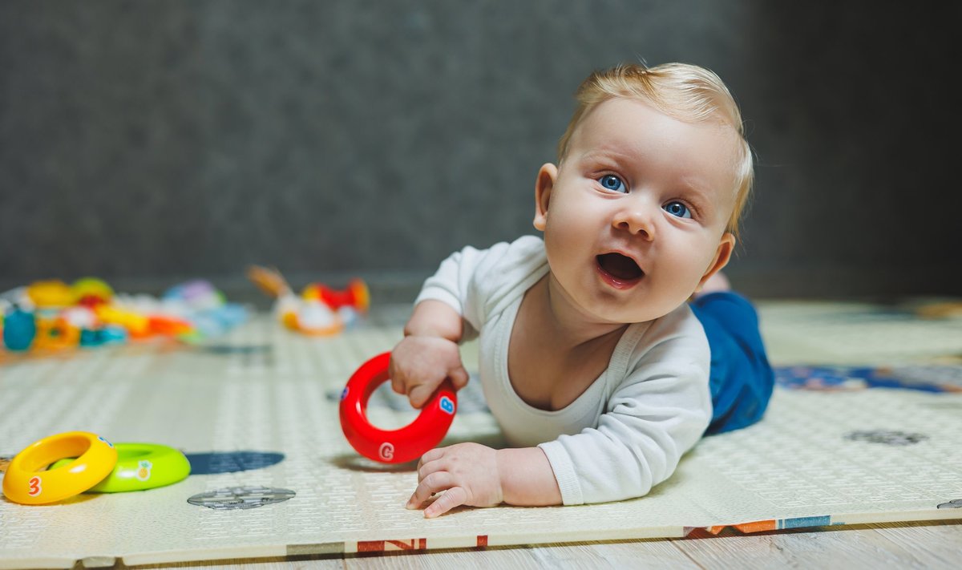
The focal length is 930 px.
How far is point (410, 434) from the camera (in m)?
0.81
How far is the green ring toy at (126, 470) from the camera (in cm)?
76.6
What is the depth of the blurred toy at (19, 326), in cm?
147.6
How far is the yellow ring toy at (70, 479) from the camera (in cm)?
71.8
